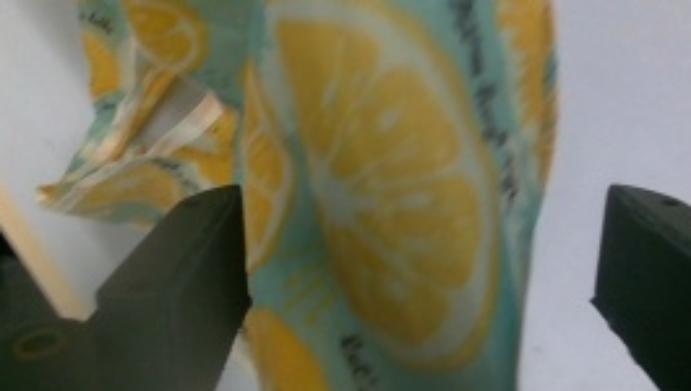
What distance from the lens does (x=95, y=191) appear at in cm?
29.1

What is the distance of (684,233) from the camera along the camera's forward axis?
81mm

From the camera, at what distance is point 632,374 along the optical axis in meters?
0.331

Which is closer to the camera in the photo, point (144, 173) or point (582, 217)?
point (144, 173)

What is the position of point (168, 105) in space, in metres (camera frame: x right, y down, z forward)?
(-0.098, -0.050, 0.320)

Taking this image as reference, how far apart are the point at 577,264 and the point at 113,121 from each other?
27.6cm

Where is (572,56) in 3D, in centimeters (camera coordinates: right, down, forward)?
(13.1, -8.0, 31.8)

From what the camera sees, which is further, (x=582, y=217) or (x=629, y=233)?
(x=582, y=217)

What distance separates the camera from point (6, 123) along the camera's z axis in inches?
12.92

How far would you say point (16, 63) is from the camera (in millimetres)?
325

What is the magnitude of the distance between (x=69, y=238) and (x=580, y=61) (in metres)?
0.311

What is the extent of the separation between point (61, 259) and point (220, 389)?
0.119m

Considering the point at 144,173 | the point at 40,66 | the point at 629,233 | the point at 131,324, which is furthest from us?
the point at 40,66

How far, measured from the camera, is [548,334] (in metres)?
0.330

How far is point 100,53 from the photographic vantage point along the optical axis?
298 millimetres

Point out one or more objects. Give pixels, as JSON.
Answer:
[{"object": "lemon-print cloth bag", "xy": [395, 173]}]

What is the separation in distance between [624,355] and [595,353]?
0.058ft

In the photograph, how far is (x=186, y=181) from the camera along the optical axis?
301mm
